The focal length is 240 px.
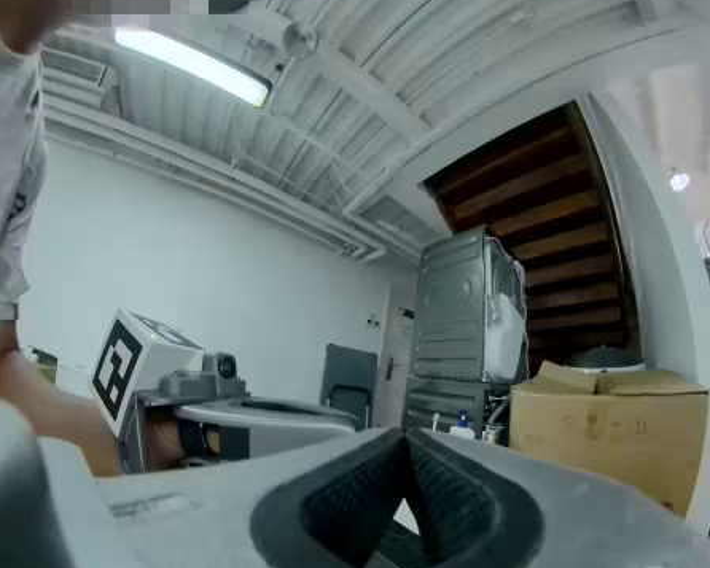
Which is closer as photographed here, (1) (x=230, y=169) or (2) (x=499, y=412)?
(2) (x=499, y=412)

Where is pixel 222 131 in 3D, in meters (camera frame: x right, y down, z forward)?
(-1.306, -1.435, 2.043)

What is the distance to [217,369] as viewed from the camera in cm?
16.5

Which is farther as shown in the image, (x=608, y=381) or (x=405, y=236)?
(x=405, y=236)

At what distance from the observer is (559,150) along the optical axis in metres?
1.217

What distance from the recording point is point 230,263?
7.668 ft

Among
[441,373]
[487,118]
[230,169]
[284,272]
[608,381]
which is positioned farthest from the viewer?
[284,272]

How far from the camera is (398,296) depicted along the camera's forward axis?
10.822 ft

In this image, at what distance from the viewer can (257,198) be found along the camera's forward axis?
2.319 metres

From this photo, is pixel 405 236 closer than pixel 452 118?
No

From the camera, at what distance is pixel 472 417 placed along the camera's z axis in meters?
0.895

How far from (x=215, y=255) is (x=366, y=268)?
5.830 feet

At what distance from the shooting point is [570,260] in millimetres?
1590

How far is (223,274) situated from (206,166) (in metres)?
1.014

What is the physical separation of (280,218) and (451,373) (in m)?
2.280

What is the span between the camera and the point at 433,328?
127.2cm

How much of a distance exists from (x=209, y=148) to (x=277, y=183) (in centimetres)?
82.1

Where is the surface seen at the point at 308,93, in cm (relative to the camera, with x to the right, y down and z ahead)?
(-41.5, -144.7, 162.0)

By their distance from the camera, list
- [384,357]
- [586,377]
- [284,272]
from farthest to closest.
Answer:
1. [384,357]
2. [284,272]
3. [586,377]

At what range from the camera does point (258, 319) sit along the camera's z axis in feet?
7.726

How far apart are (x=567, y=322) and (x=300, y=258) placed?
2.986 metres

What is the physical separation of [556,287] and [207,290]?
3.335 meters

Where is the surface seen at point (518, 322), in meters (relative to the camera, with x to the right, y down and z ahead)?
(0.900, 0.206, 1.122)
